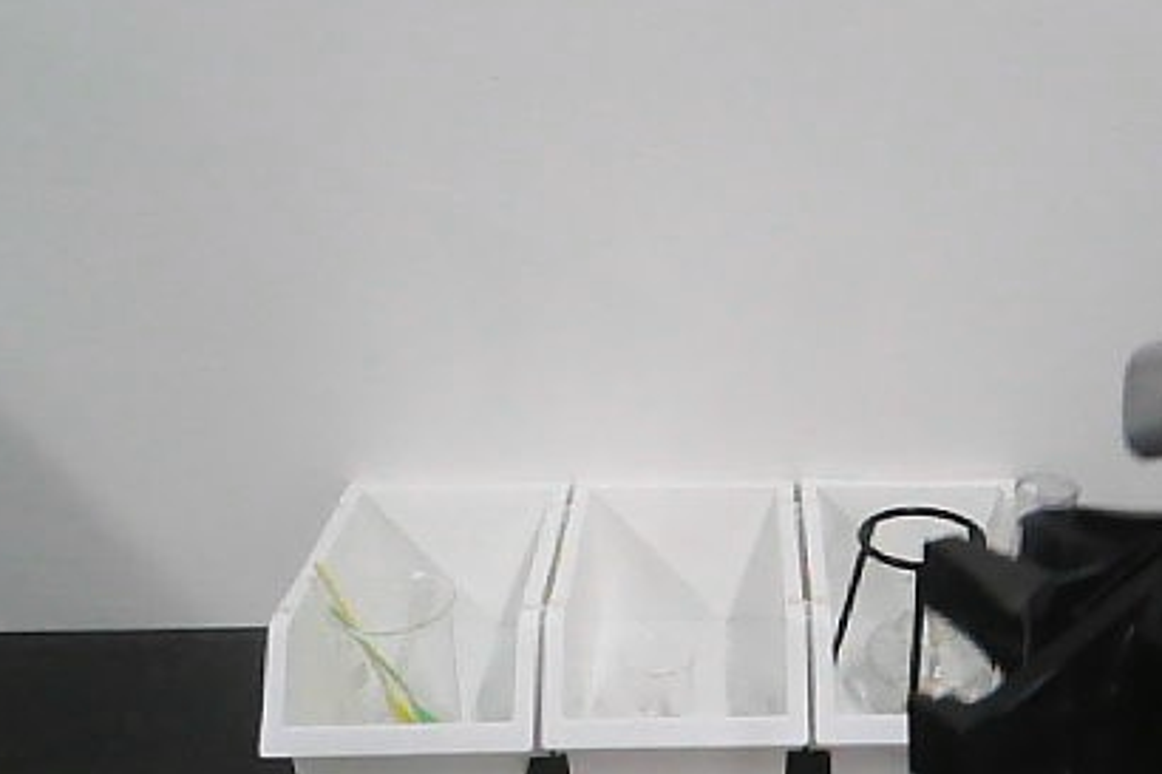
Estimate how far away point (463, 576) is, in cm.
99.5
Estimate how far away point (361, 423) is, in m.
0.96
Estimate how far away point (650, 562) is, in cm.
100.2
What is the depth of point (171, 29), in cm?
85.9
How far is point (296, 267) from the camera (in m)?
0.92
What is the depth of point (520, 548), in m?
0.99
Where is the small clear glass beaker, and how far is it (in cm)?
(656, 693), 92.3 cm
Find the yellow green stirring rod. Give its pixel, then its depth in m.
(409, 707), 0.900 m
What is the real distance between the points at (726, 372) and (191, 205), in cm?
36.6
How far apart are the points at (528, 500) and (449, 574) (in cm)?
8.1
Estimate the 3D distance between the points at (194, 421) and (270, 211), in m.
0.16
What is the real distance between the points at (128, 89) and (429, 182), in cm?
19.1
